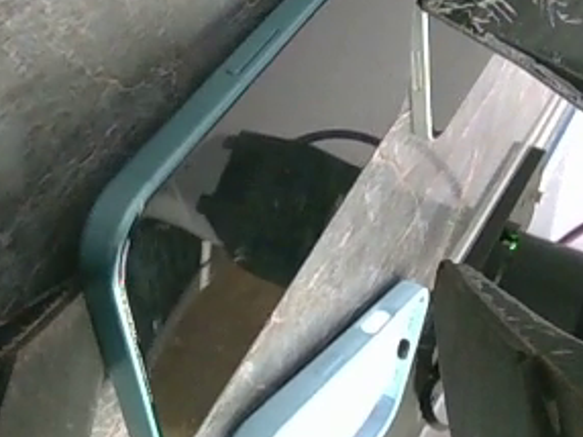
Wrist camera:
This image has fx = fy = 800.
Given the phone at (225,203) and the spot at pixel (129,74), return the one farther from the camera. the phone at (225,203)
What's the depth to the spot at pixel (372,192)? 279 millimeters
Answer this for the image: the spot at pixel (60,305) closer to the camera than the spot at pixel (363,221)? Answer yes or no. yes
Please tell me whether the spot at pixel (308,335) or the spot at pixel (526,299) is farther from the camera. the spot at pixel (526,299)
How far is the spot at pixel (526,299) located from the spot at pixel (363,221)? 213 millimeters
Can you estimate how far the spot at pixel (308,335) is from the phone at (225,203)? 115 millimeters
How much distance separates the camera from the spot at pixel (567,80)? 186 millimeters
